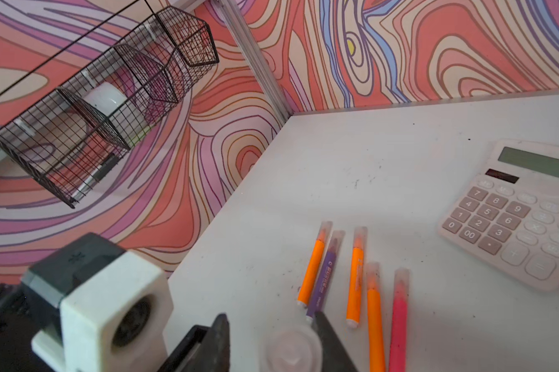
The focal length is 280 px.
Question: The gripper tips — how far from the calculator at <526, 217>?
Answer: 14.2 inches

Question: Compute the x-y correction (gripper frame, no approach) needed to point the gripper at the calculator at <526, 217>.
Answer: right: 11.5 inches, then down: 3.8 inches

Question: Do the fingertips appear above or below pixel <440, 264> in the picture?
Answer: below

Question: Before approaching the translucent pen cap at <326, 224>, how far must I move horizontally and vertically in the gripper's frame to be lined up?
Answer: right: 4.2 inches, then down: 8.0 inches

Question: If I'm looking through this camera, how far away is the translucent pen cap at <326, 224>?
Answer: 18.4 inches

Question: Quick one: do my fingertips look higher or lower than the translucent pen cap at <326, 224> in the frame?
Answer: lower

